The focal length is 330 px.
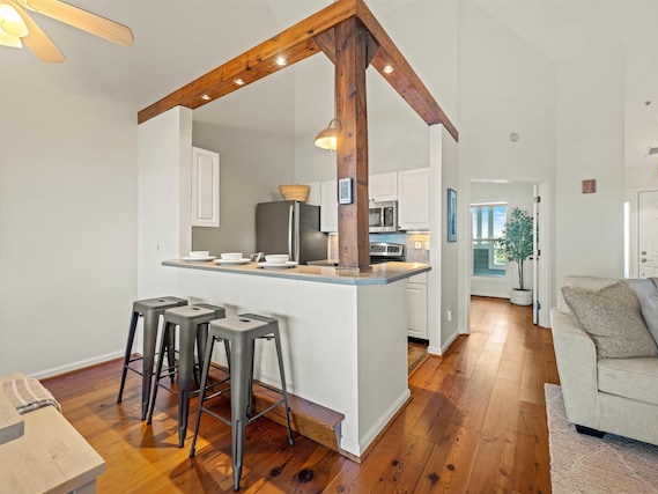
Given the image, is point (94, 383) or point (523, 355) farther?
point (523, 355)

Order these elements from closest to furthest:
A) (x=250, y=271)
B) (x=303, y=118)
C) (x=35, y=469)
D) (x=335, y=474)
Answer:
1. (x=35, y=469)
2. (x=335, y=474)
3. (x=250, y=271)
4. (x=303, y=118)

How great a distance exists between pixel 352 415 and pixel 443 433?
0.67 m

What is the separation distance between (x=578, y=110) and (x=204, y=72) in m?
4.66

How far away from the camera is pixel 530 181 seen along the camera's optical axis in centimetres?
428

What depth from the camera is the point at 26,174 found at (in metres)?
2.77

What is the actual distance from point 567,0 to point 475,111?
1335 mm

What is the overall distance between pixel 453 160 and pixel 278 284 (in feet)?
9.48

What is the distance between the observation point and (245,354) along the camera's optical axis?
1754 mm

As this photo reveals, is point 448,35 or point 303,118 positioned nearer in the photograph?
point 448,35

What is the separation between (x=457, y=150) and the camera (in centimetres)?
414

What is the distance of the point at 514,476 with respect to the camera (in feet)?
5.58

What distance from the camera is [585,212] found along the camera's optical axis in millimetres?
4123

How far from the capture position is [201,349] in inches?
94.3

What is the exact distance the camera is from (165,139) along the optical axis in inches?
127

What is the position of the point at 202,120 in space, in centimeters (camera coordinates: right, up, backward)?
(-151, 152, -393)

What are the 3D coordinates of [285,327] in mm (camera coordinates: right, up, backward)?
(-293, -540, -2177)

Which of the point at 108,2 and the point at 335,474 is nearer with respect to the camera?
the point at 335,474

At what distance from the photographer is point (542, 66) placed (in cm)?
420

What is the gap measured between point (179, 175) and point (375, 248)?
2.45 m

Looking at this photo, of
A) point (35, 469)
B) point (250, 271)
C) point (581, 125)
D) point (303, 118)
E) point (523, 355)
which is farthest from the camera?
point (303, 118)

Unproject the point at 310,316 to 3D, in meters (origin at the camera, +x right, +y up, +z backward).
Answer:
(-0.12, -0.43, -2.04)

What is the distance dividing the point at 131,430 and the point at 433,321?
2.80 m
